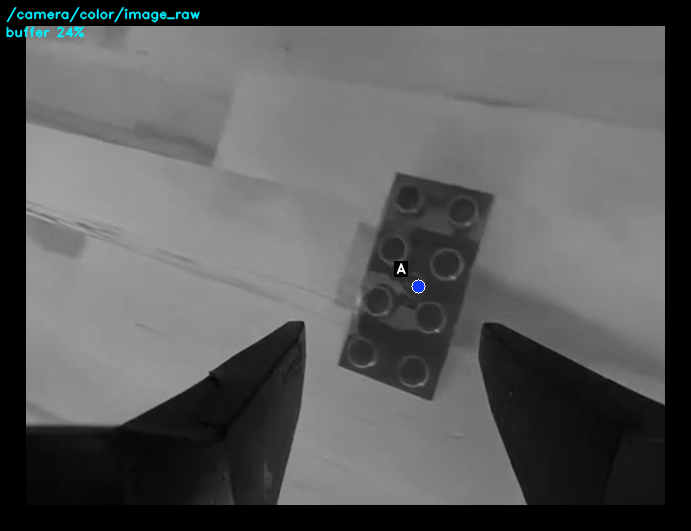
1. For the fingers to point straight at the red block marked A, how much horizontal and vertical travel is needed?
In the wrist camera view, aligning the jaws with the red block marked A takes a move of 7 mm right and 8 mm up.
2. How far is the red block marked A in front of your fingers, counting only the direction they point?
The fingertips would draw even with the red block marked A after a forward move of 20 mm.
